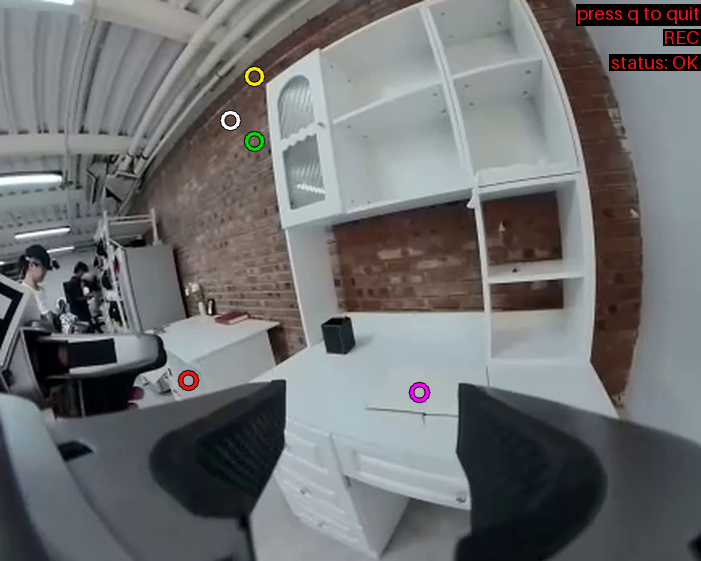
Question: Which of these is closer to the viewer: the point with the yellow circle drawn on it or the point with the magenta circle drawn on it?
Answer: The point with the magenta circle drawn on it

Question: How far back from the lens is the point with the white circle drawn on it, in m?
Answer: About 1.55 m

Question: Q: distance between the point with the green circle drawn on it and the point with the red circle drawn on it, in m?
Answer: About 1.65 m

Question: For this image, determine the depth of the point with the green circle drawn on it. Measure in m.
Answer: About 1.44 m

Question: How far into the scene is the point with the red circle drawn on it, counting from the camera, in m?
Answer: About 1.44 m

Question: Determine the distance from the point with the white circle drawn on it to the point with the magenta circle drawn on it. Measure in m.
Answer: About 2.09 m

